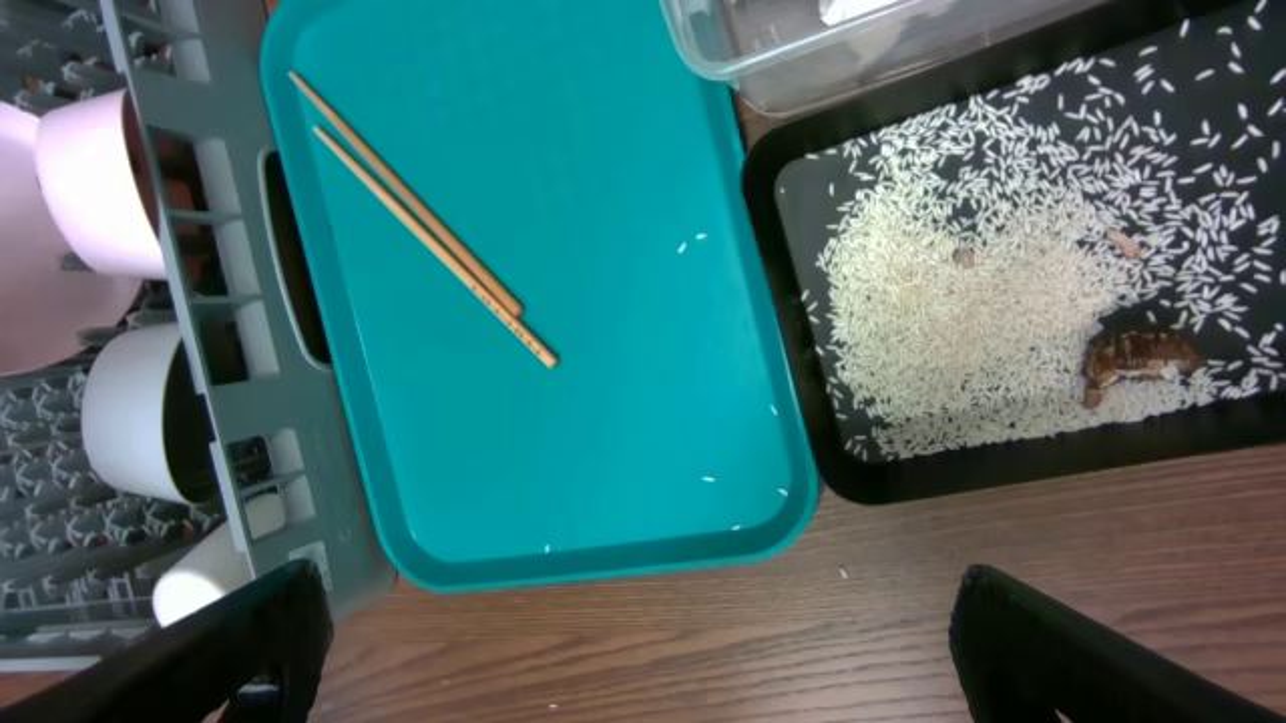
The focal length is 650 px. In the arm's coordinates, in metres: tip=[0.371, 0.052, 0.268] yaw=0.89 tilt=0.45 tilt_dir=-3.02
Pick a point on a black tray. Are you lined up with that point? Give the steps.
Black tray: at (1230, 424)
Where the gripper would land: (804, 367)
Offset right in the image ≈ 0.182 m
Offset up in the image ≈ -0.016 m
Image right, in the arm's axes = (cos(yaw), sin(yaw)) = (cos(0.89), sin(0.89)) = (0.629, 0.777)
Image up, in the arm's axes = (-sin(yaw), cos(yaw)) = (-0.777, 0.629)
Move = offset right · image right + offset up · image up = 0.182 · (0.629, 0.777) + (-0.016) · (-0.777, 0.629) = (0.127, 0.131) m
Goal = tip + move = (0.371, 0.052) + (0.127, 0.131) = (0.498, 0.183) m
Distance to move = √(0.127² + 0.131²) = 0.182 m
Lined up (within 0.02 m)? 0.182 ≥ 0.02, so no
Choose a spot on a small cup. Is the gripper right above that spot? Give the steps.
Small cup: at (145, 420)
Where the gripper would land: (804, 367)
Offset right in the image ≈ -0.337 m
Offset up in the image ≈ -0.032 m
Image right, in the arm's axes = (cos(yaw), sin(yaw)) = (cos(0.89), sin(0.89)) = (0.629, 0.777)
Image up, in the arm's axes = (-sin(yaw), cos(yaw)) = (-0.777, 0.629)
Move = offset right · image right + offset up · image up = -0.337 · (0.629, 0.777) + (-0.032) · (-0.777, 0.629) = (-0.187, -0.282) m
Goal = tip + move = (0.371, 0.052) + (-0.187, -0.282) = (0.184, -0.230) m
Distance to move = √((-0.187)² + (-0.282)²) = 0.338 m
Lined up (within 0.02 m)? 0.338 ≥ 0.02, so no
